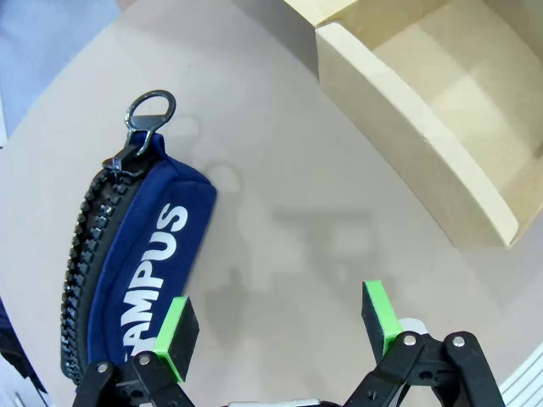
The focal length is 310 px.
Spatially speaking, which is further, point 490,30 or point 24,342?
point 24,342

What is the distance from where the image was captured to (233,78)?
276 millimetres

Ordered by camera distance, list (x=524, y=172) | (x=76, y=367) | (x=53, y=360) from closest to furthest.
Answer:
(x=76, y=367)
(x=524, y=172)
(x=53, y=360)

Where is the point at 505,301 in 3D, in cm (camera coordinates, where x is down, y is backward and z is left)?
(8.5, -21.4, -21.3)

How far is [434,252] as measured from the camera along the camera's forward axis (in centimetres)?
23.1

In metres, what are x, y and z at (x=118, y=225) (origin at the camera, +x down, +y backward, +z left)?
(0.011, -0.184, 0.100)

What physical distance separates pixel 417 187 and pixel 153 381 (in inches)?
8.74

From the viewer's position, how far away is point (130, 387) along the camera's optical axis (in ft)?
0.265

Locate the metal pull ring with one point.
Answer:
(151,111)

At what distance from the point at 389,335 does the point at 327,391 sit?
178mm

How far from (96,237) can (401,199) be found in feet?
0.764

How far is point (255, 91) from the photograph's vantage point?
0.270 m

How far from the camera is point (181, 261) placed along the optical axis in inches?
9.52

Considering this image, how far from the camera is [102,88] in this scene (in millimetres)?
301

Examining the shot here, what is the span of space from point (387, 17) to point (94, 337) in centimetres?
34.1

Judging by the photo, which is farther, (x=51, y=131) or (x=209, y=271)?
(x=51, y=131)

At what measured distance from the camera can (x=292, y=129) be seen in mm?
261

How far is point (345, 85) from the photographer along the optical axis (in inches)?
8.19
